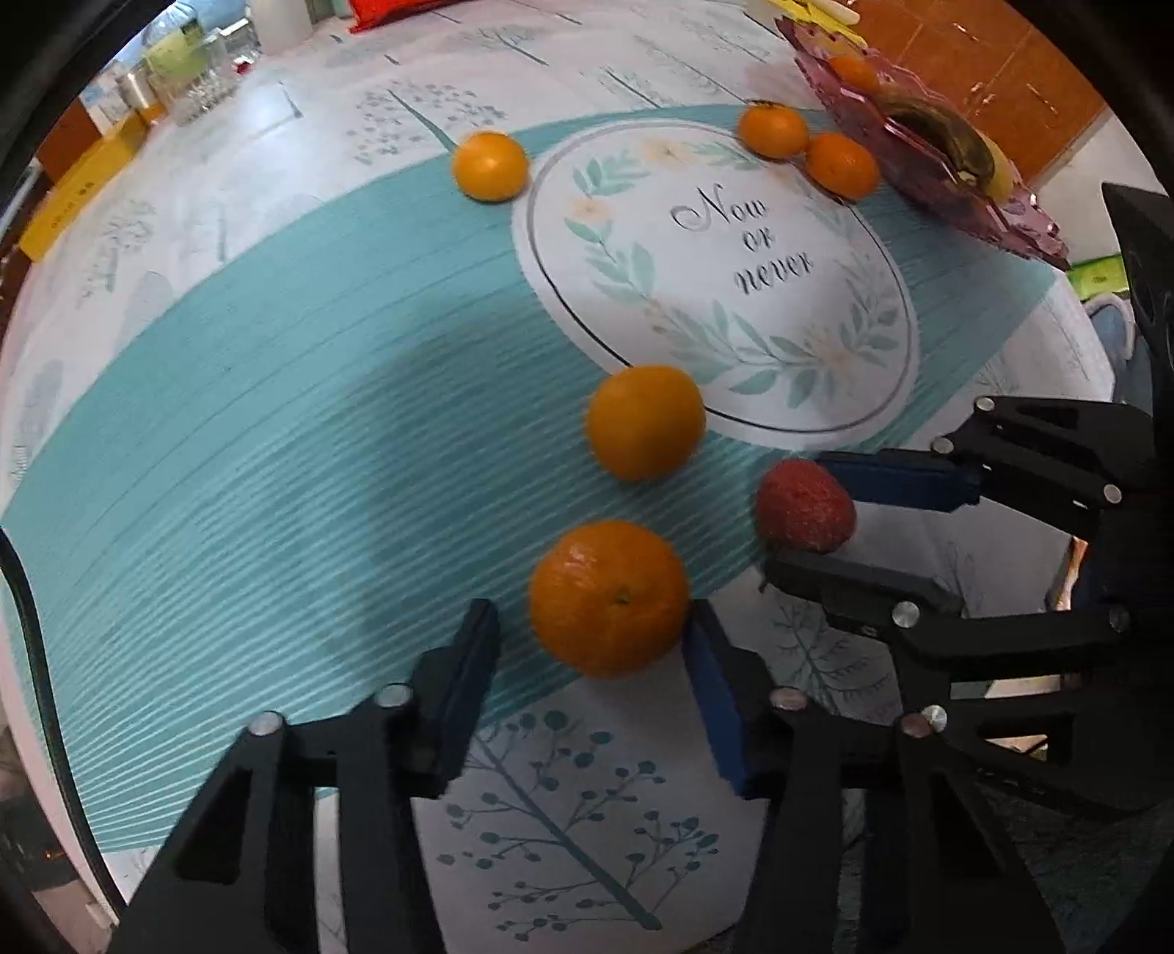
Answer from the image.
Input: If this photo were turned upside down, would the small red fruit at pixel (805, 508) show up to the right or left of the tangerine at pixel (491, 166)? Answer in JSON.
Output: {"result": "left"}
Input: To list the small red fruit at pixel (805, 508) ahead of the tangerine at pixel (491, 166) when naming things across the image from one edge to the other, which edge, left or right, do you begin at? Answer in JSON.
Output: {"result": "right"}
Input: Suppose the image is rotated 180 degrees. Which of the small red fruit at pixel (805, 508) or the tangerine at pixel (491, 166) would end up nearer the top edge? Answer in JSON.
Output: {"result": "the small red fruit"}
